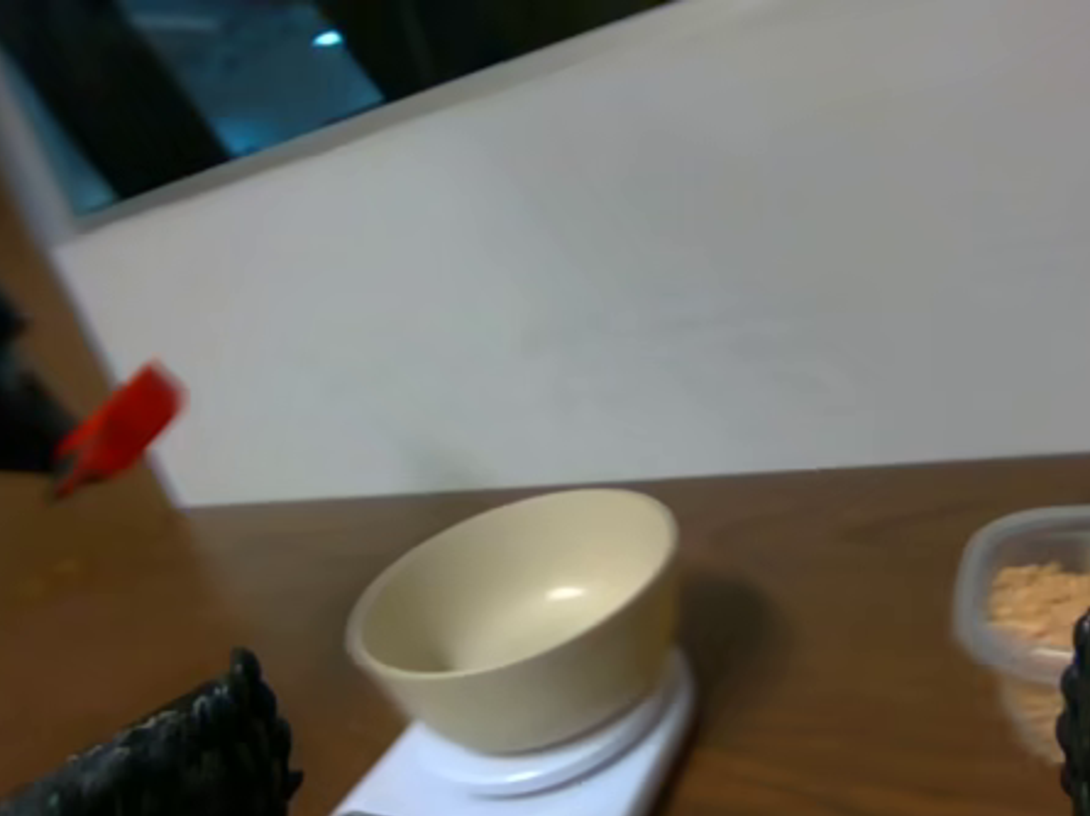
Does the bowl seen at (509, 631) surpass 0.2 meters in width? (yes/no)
No
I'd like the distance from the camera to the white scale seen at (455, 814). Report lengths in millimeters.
367 millimeters
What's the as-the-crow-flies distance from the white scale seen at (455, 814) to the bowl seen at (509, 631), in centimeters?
11.3 centimeters
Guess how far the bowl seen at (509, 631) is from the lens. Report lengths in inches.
18.1 inches
